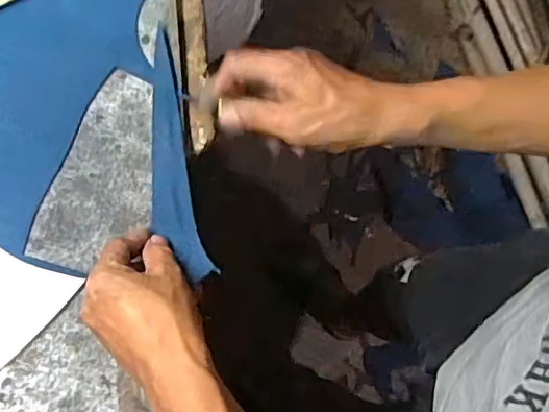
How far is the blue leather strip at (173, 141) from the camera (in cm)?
47.4
